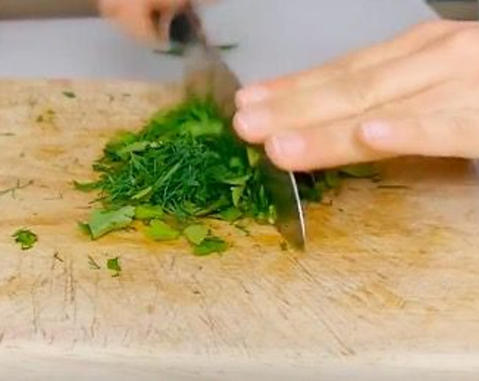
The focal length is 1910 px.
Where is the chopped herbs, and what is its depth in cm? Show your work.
Pixel: (188, 180)
Opposite edges: (73, 184), (373, 172)
Apparent size = sqrt((373 - 73)^2 + (184 - 172)^2) = 300 px
True size: about 11.8 cm
Depth = focal length * true size / apparent size = 1910 * 11.8 / 300 = 75.1 cm
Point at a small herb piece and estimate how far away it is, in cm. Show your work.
Pixel: (109, 221)
Opposite edges: (84, 228), (134, 213)
Apparent size = sqrt((134 - 84)^2 + (228 - 213)^2) = 52 px
True size: about 2.0 cm
Depth = focal length * true size / apparent size = 1910 * 2.0 / 52 = 73.5 cm
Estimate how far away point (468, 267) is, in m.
0.716
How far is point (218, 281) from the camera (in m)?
0.707
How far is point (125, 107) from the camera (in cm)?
83.7
